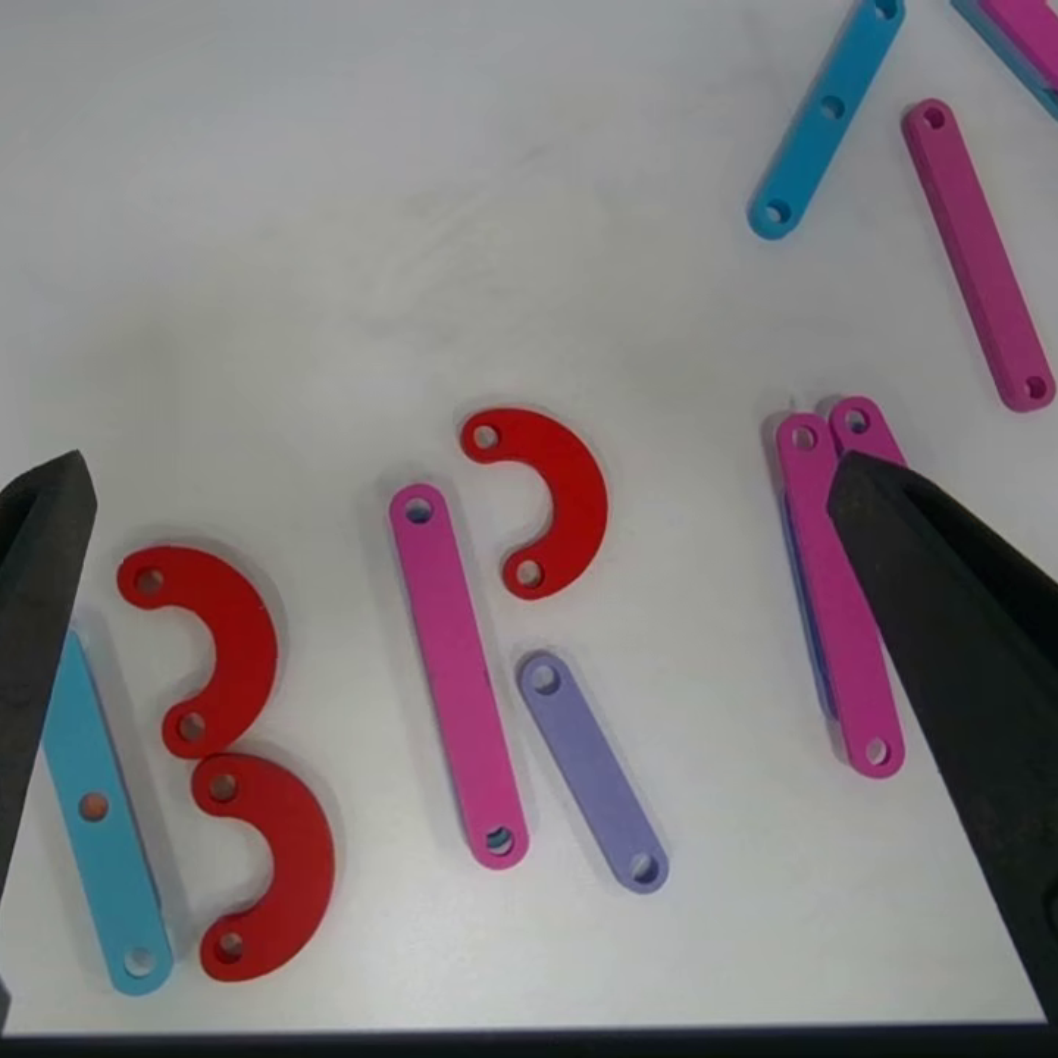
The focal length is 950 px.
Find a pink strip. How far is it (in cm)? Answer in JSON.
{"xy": [422, 516], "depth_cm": 33.2}
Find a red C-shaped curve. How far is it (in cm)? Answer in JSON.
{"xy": [187, 578], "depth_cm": 31.9}
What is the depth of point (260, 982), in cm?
30.8
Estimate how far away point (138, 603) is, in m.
0.32
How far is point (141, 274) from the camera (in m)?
0.34
